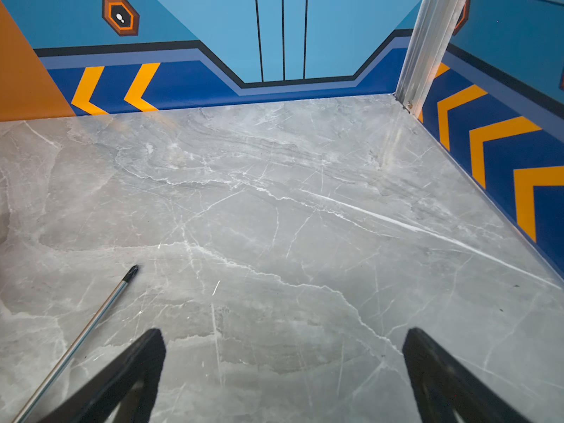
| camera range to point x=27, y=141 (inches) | 13.5 |
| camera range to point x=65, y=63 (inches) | 14.5 |
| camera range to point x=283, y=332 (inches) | 6.8 |
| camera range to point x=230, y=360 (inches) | 6.4 |
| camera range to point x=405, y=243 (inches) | 8.5 |
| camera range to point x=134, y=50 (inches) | 14.5 |
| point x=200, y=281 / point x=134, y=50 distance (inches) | 14.5 |
